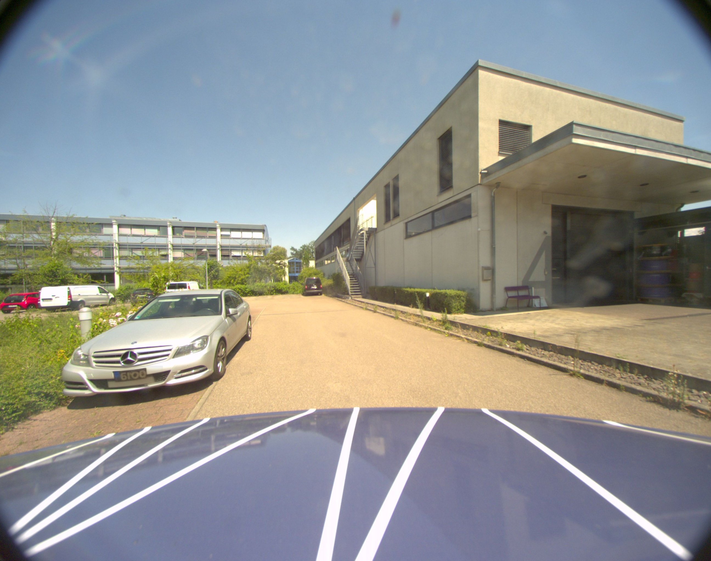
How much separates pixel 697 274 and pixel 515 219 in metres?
8.02

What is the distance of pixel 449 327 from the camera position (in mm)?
7303

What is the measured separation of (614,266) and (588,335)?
9.04m

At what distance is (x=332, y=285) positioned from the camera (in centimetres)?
2467

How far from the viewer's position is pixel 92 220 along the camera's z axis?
104 feet

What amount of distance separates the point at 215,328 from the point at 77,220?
3792 centimetres

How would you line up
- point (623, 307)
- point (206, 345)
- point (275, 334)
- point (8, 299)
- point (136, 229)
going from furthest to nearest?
point (136, 229)
point (8, 299)
point (623, 307)
point (275, 334)
point (206, 345)

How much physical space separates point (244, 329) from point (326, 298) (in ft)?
49.9

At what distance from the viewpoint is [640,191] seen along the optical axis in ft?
32.1

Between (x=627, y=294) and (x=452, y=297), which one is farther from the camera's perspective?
(x=627, y=294)

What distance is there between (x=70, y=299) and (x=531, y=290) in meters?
28.9

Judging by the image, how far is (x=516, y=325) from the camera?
742 cm

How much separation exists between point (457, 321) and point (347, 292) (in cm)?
1234

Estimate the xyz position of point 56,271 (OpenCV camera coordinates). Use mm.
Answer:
(-23823, -957, 19808)

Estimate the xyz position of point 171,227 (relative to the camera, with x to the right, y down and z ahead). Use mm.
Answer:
(-25459, -7630, 34366)

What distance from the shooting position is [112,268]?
3266 centimetres

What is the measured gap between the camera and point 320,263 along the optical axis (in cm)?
4771

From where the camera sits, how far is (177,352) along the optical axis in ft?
11.2

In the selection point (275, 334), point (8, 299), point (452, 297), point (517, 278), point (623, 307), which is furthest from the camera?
point (8, 299)

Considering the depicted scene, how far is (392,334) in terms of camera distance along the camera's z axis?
7632 mm

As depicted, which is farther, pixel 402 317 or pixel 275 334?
pixel 402 317

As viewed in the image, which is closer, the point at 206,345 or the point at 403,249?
the point at 206,345

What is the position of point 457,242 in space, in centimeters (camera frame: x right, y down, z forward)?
(414, -167, 1026)
